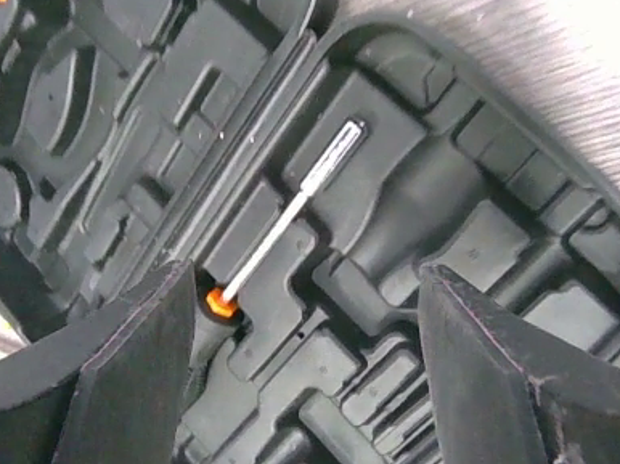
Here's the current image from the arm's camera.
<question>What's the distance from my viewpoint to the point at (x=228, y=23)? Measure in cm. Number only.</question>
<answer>24.1</answer>
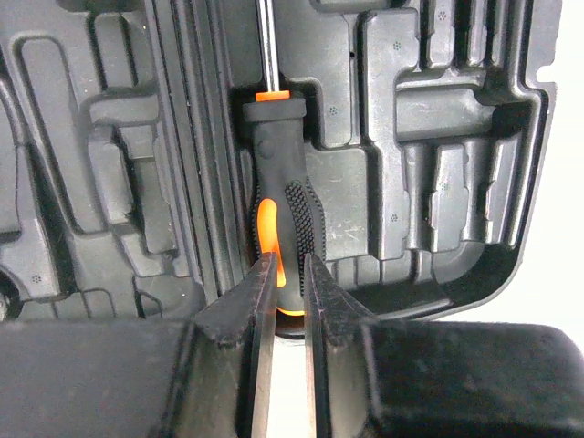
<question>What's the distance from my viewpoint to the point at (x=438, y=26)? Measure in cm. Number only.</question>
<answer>15.2</answer>
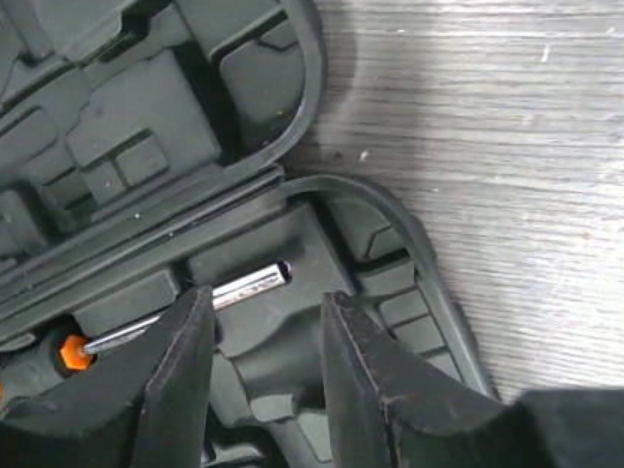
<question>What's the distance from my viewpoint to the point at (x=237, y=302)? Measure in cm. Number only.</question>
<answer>21.3</answer>
